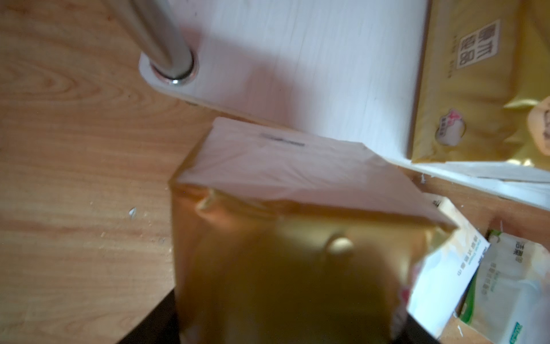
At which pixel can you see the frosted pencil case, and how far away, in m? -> can't see any frosted pencil case
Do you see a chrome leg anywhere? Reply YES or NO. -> YES
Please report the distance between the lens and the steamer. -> can't see any steamer
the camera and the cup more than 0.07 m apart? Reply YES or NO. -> not in view
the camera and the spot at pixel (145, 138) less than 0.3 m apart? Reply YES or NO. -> YES
